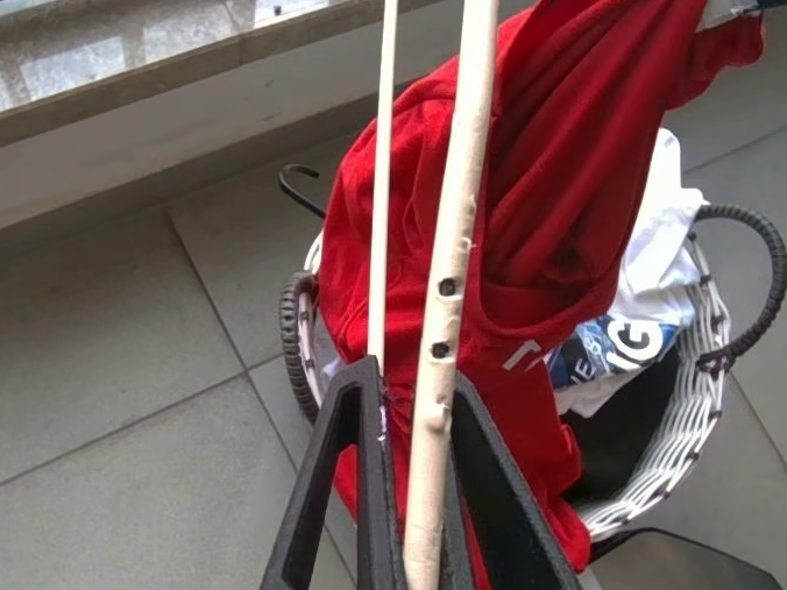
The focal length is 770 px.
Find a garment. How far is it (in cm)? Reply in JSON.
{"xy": [616, 343], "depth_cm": 64.3}
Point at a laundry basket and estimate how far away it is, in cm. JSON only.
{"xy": [704, 347], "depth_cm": 66.5}
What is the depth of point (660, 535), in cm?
70.9
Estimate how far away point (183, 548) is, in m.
0.872
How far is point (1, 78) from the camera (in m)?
0.659
